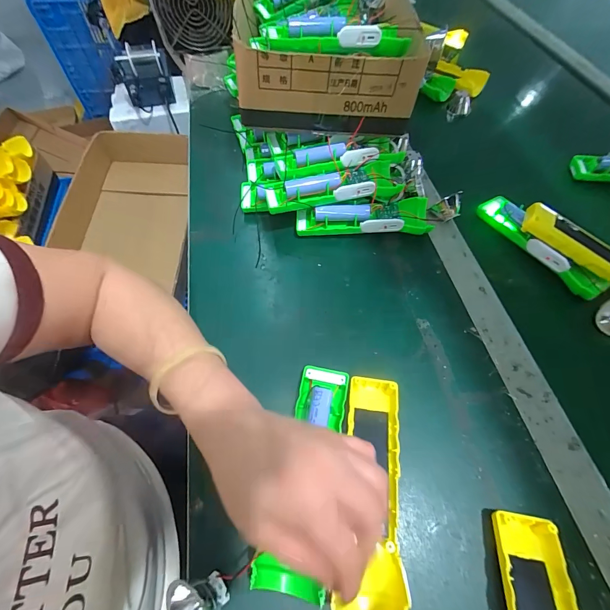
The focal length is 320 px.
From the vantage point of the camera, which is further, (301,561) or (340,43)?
(340,43)

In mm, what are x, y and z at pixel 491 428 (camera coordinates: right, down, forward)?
(167, 111, 287)

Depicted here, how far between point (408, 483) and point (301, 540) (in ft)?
0.456

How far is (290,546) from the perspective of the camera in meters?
0.181

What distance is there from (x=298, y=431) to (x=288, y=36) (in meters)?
0.413

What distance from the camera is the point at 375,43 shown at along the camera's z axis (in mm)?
372

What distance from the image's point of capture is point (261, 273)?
381mm

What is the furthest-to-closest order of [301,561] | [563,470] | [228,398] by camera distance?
[563,470]
[228,398]
[301,561]

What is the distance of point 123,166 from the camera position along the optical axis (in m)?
0.749

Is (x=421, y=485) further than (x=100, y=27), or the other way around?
(x=100, y=27)

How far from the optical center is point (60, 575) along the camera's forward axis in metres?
0.153

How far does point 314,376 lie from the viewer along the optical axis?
301mm

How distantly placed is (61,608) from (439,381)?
0.987 feet

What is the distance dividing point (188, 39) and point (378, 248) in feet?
1.667

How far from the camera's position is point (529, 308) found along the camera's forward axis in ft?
1.339

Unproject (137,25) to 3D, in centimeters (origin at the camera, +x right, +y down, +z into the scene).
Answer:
(-63.2, -105.3, 120.6)

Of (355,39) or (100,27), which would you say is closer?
(355,39)

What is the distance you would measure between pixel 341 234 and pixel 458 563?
0.337m

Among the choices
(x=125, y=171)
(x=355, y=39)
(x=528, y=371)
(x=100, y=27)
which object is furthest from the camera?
(x=100, y=27)

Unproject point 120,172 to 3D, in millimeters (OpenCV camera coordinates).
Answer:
(-431, -310, 745)

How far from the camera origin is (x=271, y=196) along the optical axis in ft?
1.259

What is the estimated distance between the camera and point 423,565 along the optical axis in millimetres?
244

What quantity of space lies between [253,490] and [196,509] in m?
0.116
